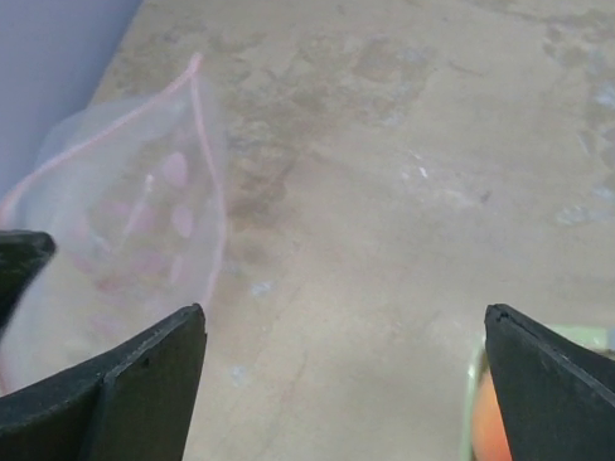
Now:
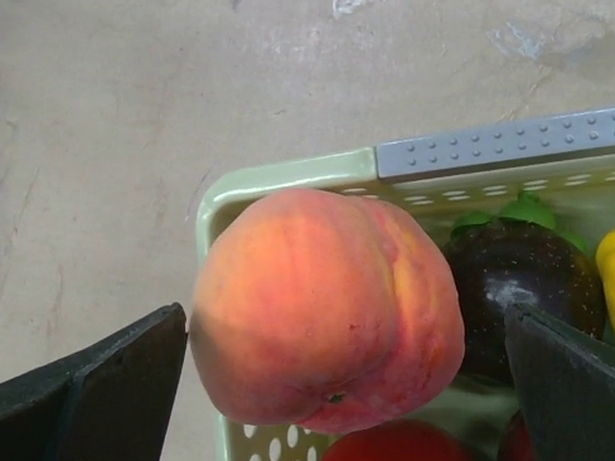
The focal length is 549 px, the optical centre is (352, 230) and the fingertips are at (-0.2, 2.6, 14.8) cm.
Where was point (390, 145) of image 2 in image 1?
out of view
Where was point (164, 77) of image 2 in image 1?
[419, 237]
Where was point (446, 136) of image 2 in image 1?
out of view
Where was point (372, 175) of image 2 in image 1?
[603, 348]
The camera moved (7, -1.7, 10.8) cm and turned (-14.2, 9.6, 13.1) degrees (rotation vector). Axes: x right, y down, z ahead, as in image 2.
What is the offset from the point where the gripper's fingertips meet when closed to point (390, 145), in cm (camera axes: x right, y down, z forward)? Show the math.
In image 1: out of view, so can't triangulate
Depth ≈ 16.6 cm
Right of the camera = (x - centre x) · depth / focal length = (390 - 352) · 16.6 / 549 = 1.1 cm
Down from the camera = (y - centre y) · depth / focal length = (145 - 230) · 16.6 / 549 = -2.6 cm
Offset = (right, down, depth) - fingertips = (1.1, -2.6, 16.6) - (-0.2, 2.6, 14.8) = (1.3, -5.2, 1.8) cm
Is that point where the fingertips would close? no
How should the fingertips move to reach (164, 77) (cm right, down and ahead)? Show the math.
In image 1: (419, 237)
Lens distortion: small
With the camera's turn undone = (419, 237) rotated by (14.2, -9.6, -13.1) degrees = (312, 94)
Shift in x = 312 - 164 = 148 px
Pixels from centre = 312 - 352 = -40 px
Depth = (focal length · move right - pixels from centre · move ahead) / shift = (549 · 7 - (-40) · 10.8) / 148 = (3843 - (-432)) / 148 = 4275 / 148 = 28.9 cm
Right of the camera = (x - centre x) · depth / focal length = (164 - 352) · 28.9 / 549 = -9.9 cm
Down from the camera = (y - centre y) · depth / focal length = (77 - 230) · 28.9 / 549 = -8.1 cm
Offset = (right, down, depth) - fingertips = (-9.9, -8.1, 28.9) - (-0.2, 2.6, 14.8) = (-9.7, -10.7, 14.1) cm
Is that point where the fingertips would close? no
